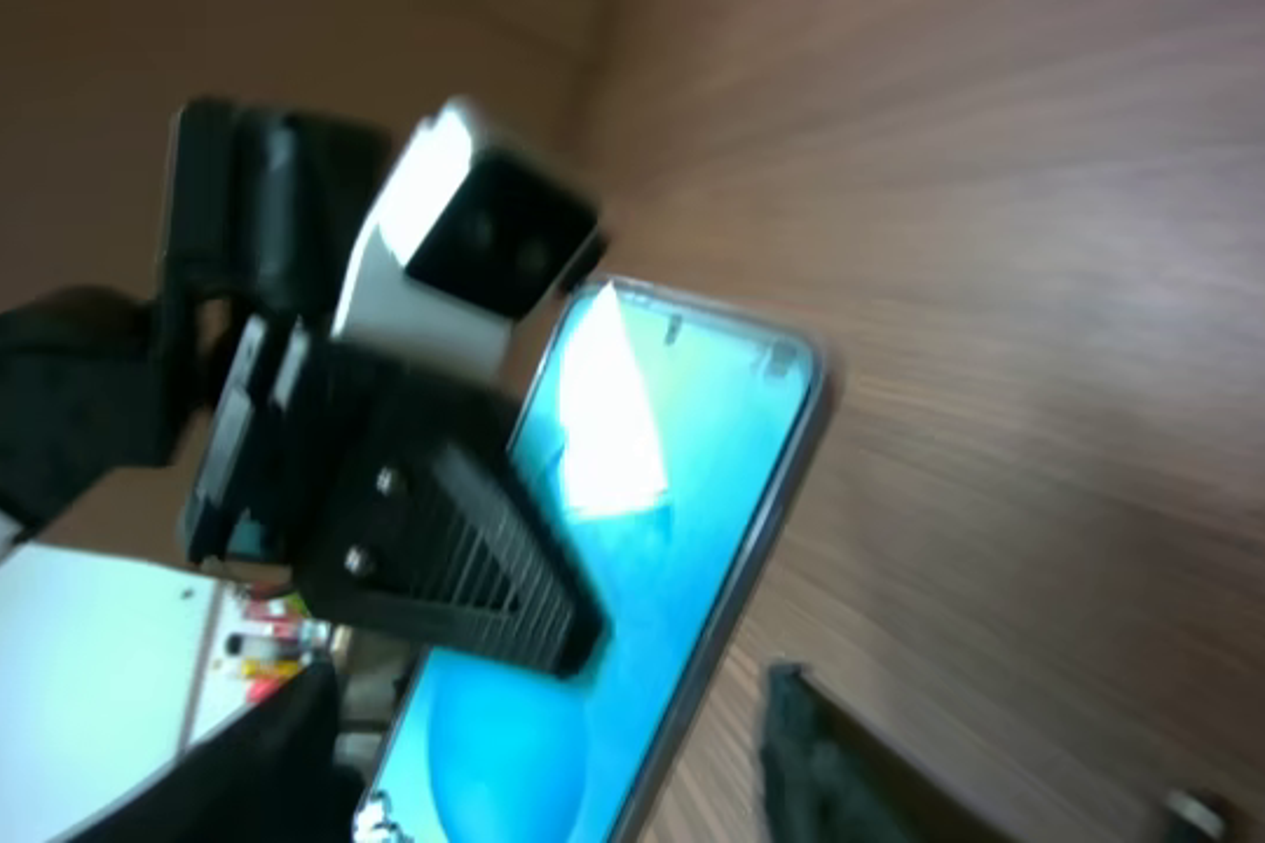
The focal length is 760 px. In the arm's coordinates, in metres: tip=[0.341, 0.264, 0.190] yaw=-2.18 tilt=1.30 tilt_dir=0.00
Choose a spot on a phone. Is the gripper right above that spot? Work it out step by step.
Phone: at (678, 408)
Spot straight below the gripper: right of the picture
Error right in the picture ~ -0.020 m
Error up in the picture ~ 0.060 m
Picture right, in the arm's axes = (cos(yaw), sin(yaw)) = (cos(-2.18), sin(-2.18)) = (-0.572, -0.820)
Picture up, in the arm's axes = (-sin(yaw), cos(yaw)) = (0.820, -0.572)
Move = error right * picture right + error up * picture up = -0.020 * (-0.572, -0.820) + 0.060 * (0.820, -0.572) = (0.061, -0.018) m
New position = tip + move = (0.341, 0.264) + (0.061, -0.018) = (0.402, 0.246) m
Distance to move = sqrt(0.061**2 + (-0.018)**2) = 0.064 m
Lined up (within 0.02 m)? 0.064 >= 0.02, so no
